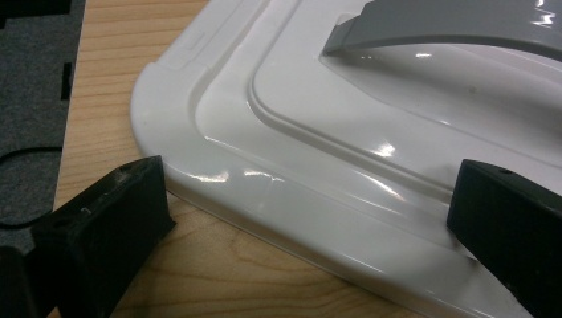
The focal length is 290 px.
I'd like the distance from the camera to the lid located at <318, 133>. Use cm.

Approximately 11.0 cm

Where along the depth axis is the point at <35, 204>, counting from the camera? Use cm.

Approximately 70.8 cm

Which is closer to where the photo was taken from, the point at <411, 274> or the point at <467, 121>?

The point at <411, 274>

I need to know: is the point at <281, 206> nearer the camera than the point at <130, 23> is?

Yes

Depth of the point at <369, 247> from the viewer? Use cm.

Approximately 9.0 cm

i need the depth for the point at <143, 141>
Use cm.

Approximately 9.9 cm

